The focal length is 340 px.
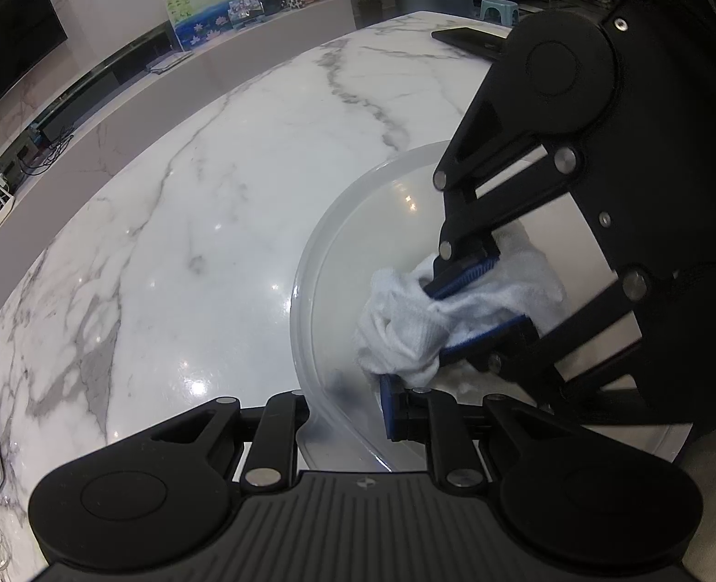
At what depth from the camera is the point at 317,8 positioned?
111.6 cm

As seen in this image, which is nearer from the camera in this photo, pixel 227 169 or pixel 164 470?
pixel 164 470

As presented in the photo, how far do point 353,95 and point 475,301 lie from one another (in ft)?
0.98

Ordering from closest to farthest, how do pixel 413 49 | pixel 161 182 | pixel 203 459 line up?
pixel 203 459 < pixel 161 182 < pixel 413 49

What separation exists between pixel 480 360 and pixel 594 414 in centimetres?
5.3

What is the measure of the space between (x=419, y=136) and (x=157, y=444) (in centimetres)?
28.4

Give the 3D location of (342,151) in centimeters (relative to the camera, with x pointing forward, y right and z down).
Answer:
(27.4, -1.3, -11.7)

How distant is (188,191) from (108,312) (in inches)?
5.22

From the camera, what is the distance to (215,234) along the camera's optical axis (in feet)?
0.81

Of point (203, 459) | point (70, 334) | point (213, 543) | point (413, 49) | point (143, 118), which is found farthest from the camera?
point (143, 118)

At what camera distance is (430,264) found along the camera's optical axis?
15.0 centimetres

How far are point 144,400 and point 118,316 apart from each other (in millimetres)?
81

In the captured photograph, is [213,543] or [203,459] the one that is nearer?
[213,543]

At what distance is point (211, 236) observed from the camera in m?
0.25

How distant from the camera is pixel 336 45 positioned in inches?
17.25

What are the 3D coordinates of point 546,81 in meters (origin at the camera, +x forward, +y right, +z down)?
(0.075, 0.054, -0.061)

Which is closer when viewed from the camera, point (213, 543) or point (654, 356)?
point (213, 543)

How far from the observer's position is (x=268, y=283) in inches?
8.39

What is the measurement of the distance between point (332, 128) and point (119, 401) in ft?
0.95

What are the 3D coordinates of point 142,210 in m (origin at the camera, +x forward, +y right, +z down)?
(0.288, -0.216, -0.081)

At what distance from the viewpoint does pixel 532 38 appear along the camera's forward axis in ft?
0.23

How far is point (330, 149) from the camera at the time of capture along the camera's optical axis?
278mm

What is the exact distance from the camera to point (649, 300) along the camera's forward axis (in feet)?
0.22
